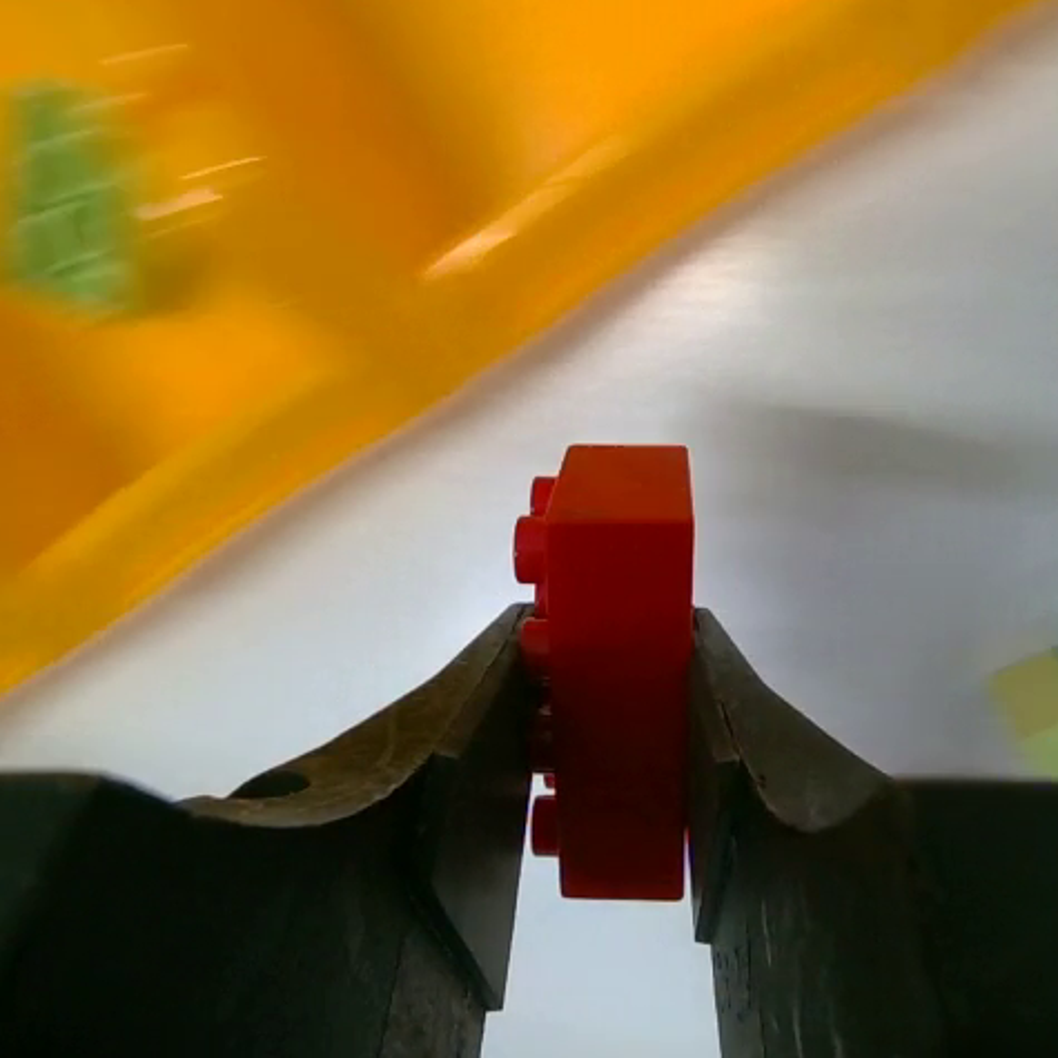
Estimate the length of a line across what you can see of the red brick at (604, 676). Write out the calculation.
True size ≈ 6.7 cm
Edge pixels: (604, 446), (604, 898)
Size in pixels = 898 − 446 = 452 px
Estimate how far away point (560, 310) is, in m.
0.179
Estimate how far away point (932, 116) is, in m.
0.187
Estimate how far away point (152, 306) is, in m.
0.226
